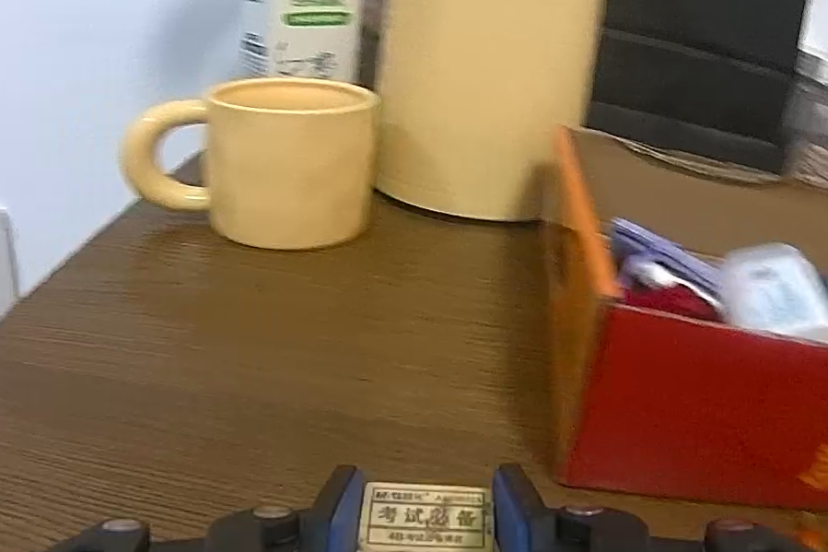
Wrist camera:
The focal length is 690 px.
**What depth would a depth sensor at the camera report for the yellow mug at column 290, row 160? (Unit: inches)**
13.2

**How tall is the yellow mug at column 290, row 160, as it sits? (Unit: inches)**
3.0

